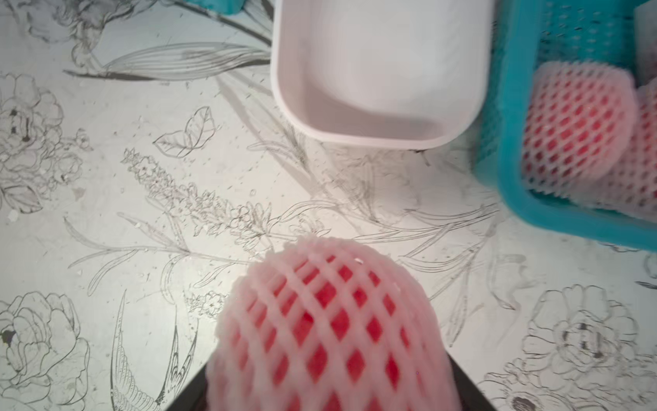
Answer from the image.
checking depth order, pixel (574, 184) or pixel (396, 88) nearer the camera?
pixel (574, 184)

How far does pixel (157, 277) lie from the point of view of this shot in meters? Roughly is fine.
0.26 meters

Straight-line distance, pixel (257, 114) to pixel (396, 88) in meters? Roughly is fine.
0.14 meters

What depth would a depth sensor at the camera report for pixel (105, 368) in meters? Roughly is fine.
0.26 meters

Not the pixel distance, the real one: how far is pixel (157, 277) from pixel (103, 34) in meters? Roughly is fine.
0.24 meters

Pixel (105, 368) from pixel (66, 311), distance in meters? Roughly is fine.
0.07 meters

